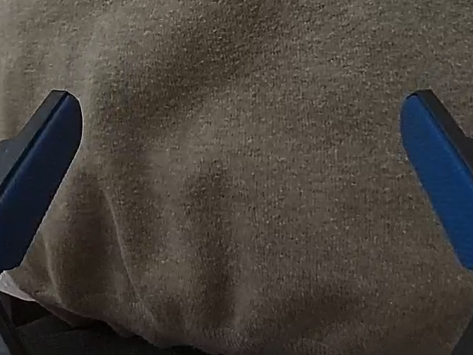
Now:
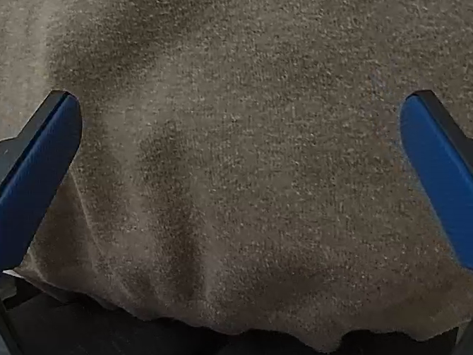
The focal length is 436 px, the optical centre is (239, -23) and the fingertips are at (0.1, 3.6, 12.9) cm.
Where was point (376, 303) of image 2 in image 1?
[400, 329]
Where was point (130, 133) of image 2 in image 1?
[175, 170]
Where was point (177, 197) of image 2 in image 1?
[217, 231]
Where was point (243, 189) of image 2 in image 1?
[284, 224]
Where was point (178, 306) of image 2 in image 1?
[204, 334]
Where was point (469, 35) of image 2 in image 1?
out of view
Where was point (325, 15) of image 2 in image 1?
[369, 69]
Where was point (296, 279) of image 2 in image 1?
[327, 307]
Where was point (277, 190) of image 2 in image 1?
[316, 224]
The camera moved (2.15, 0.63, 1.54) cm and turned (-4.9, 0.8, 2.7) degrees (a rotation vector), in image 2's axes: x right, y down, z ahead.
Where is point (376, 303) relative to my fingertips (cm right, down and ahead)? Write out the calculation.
In image 1: (400, 329)
Lens distortion: too large to triangulate
Depth ≈ 14.3 cm
Right of the camera ≈ 5.9 cm
Down from the camera ≈ 14.2 cm
Offset = (right, down, depth) - fingertips = (5.9, 14.2, 14.3) - (0.1, 3.6, 12.9) = (5.8, 10.6, 1.4) cm
Between the fingers? no
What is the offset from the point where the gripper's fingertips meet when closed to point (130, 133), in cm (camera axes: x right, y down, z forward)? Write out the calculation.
In image 1: (175, 170)
Lens distortion: large, but it mostly cancels out here
Corrected for the turn = (175, 170) rotated by (4.9, -0.8, -2.7) degrees = (179, 130)
Shift in x = 179 - 130 = 49 px
Pixels from centre = 179 - 239 = -60 px
Depth = (focal length · move right - pixels from centre · move ahead) / shift = (436 · 2.15 - (-60) · 1.54) / 49 = (937.4 - (-92.4)) / 49 = 1029.8 / 49 = 21.0 cm
Right of the camera ≈ -5.6 cm
Down from the camera ≈ 8.0 cm
Offset = (right, down, depth) - fingertips = (-5.6, 8.0, 21.0) - (0.1, 3.6, 12.9) = (-5.7, 4.4, 8.1) cm
Between the fingers? no
